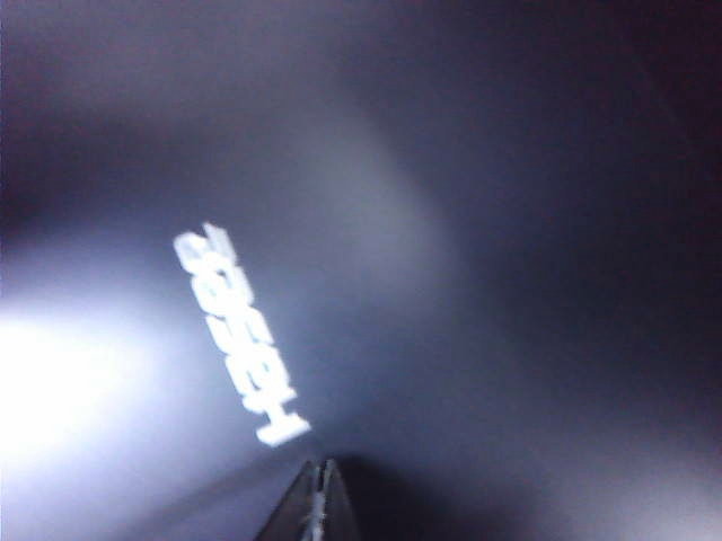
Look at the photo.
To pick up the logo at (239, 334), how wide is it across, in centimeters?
1.2 cm

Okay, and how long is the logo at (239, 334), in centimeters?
5.1 cm

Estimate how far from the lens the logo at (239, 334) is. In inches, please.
4.6 in

